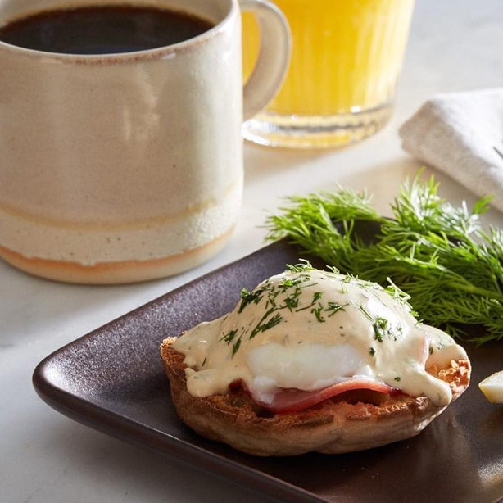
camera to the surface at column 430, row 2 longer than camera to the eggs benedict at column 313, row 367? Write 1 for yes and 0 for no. 1
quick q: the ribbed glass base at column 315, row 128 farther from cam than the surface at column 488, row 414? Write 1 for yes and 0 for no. 1
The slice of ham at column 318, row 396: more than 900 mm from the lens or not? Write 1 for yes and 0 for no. 0
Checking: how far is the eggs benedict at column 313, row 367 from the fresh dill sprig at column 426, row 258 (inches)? About 4.4 in apart.
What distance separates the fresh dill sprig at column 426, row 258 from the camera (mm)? 579 mm from the camera.
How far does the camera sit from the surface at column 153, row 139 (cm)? The surface at column 153, row 139 sits about 55.0 cm away.
